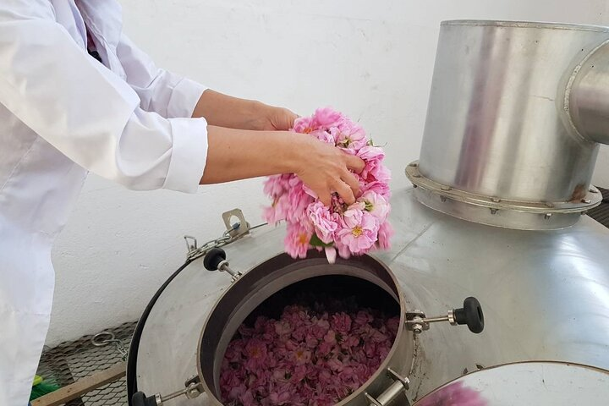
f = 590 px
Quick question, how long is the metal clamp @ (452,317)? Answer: approximately 15.5cm
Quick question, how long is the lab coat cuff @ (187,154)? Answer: approximately 12.5cm
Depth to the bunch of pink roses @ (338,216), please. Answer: approximately 111.5cm
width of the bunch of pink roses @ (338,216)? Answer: approximately 24.3cm
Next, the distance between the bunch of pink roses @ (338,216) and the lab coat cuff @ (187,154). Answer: approximately 31.0cm
